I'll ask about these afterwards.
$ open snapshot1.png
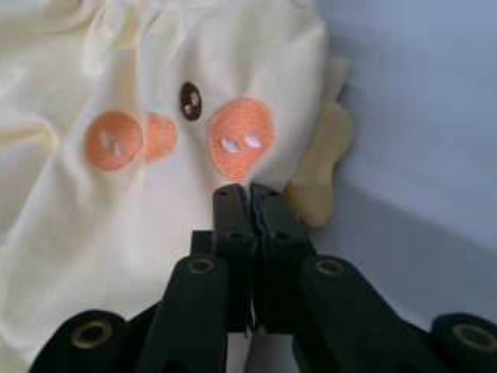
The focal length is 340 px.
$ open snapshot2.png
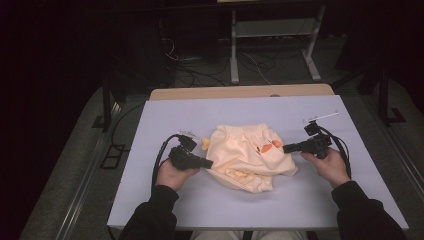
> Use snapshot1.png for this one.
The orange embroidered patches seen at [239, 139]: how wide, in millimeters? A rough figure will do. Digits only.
29
